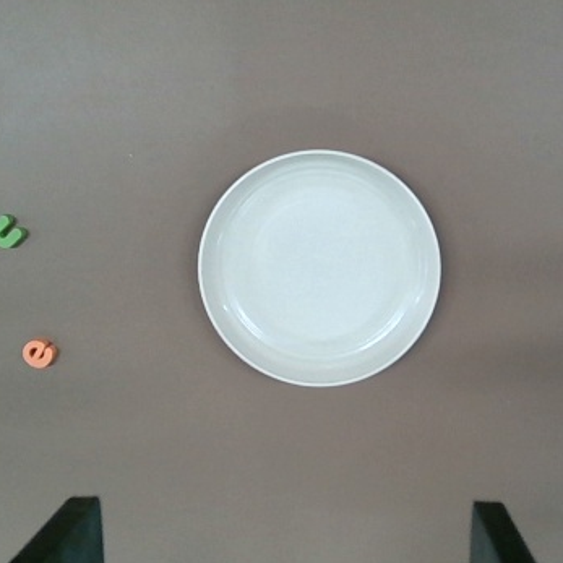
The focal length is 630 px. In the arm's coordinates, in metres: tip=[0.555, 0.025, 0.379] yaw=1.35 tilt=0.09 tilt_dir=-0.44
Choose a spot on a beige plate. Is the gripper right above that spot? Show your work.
Beige plate: pixel (320, 265)
Going straight down, the gripper lands at: (325, 264)
Error right in the picture ≈ -0.004 m
Error up in the picture ≈ 0.000 m
Picture right, in the arm's axes = (cos(yaw), sin(yaw)) = (cos(1.35), sin(1.35)) = (0.219, 0.976)
Picture up, in the arm's axes = (-sin(yaw), cos(yaw)) = (-0.976, 0.219)
Move = error right × picture right + error up × picture up = -0.004 × (0.219, 0.976) + 0.000 × (-0.976, 0.219) = (-0.001, -0.004) m
Goal = tip + move = (0.555, 0.025) + (-0.001, -0.004) = (0.554, 0.021) m
Distance to move = √((-0.001)² + (-0.004)²) = 0.004 m
Lined up (within 0.02 m)? 0.004 < 0.02, so yes
